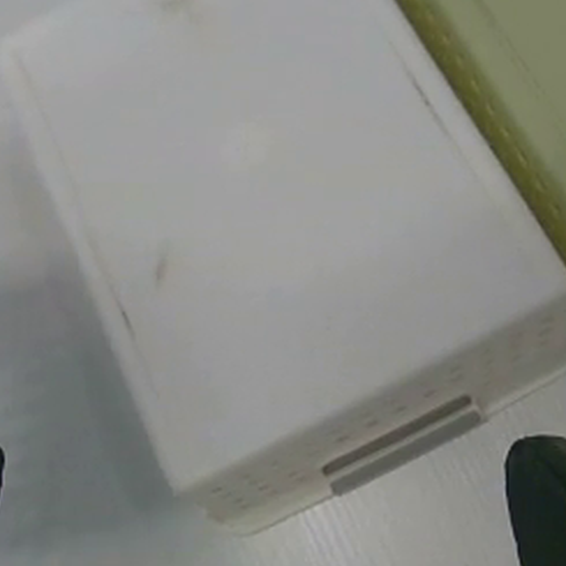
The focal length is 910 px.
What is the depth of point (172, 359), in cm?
40.4
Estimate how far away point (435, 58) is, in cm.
45.2
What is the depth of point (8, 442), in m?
0.505
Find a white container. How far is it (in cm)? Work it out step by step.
Position in the image: (326, 280)
Edge pixels: (100, 312), (459, 102)
Size in the image = √((459 - 100)² + (312 - 102)²) = 416 px
True size ≈ 18.8 cm
Distance = focal length × true size / size in the image = 910 × 18.8 / 416 = 41.1 cm
